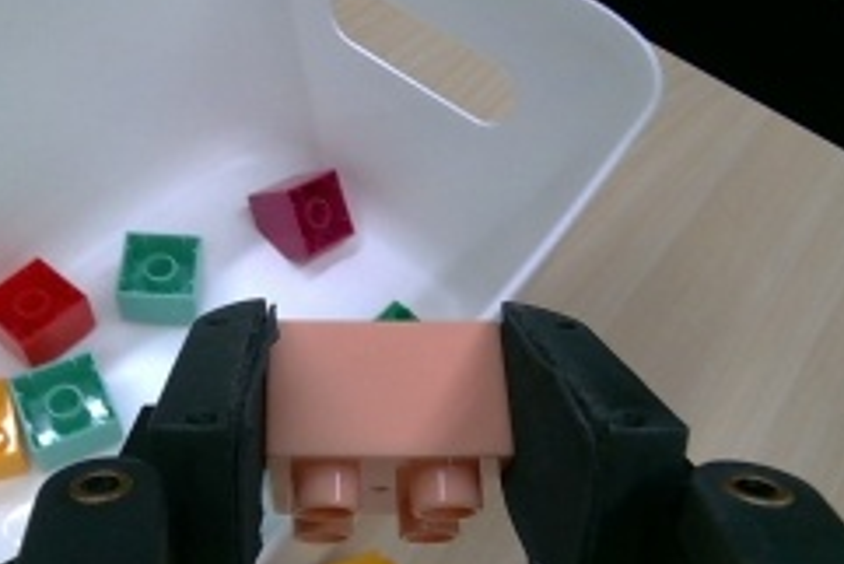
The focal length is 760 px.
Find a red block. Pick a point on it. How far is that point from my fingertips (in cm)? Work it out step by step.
Where the fingertips would meet: at (387, 380), depth ~ 11.4 cm
Red block: at (36, 310), depth ~ 29.4 cm
Forward = object depth - fingertip depth = 29.4 - 11.4 = 18.0 cm
Right of the fingertips ~ -12.0 cm
Down from the fingertips ~ -1.5 cm
Total distance = sqrt(forward**2 + right**2 + down**2) = sqrt(18.0**2 + (-12.0)**2 + (-1.5)**2) = 21.7 cm
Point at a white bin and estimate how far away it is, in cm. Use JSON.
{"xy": [47, 92], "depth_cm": 27.2}
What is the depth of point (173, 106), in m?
0.32
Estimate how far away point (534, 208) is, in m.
0.28
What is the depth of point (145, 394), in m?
0.30
